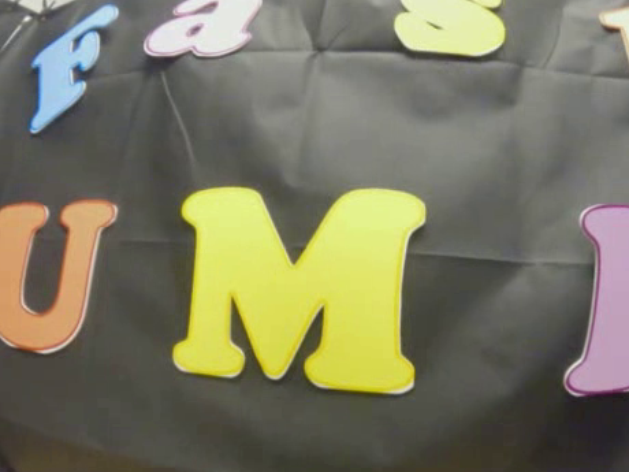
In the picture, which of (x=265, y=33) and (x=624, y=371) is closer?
(x=624, y=371)

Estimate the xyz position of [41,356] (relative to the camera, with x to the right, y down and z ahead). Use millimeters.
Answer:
(-484, 204, 625)

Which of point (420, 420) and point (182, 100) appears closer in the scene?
point (420, 420)

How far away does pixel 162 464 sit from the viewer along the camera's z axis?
56.3cm

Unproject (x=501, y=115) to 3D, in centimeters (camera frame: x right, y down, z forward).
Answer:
(29.5, -23.8, 65.2)

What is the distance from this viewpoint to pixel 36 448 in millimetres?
587

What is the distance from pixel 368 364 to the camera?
1.850ft

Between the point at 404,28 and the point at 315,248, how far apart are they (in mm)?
516

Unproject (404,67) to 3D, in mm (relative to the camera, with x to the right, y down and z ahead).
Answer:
(143, -342, 706)

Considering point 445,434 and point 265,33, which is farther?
point 265,33

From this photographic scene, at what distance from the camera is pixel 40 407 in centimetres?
60.0

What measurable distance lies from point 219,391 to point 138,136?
51.7 centimetres

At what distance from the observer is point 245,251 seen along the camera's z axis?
2.100ft

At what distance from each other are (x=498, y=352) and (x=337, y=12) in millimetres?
758

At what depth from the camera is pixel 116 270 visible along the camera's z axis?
66.0 centimetres

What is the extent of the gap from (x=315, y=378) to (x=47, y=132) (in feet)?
2.460

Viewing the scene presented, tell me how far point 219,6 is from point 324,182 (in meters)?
0.574

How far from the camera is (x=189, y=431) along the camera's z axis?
1.888 feet

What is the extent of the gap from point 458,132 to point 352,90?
19.4 centimetres

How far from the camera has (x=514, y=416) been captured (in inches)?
20.20

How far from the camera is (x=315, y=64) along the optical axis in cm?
73.7
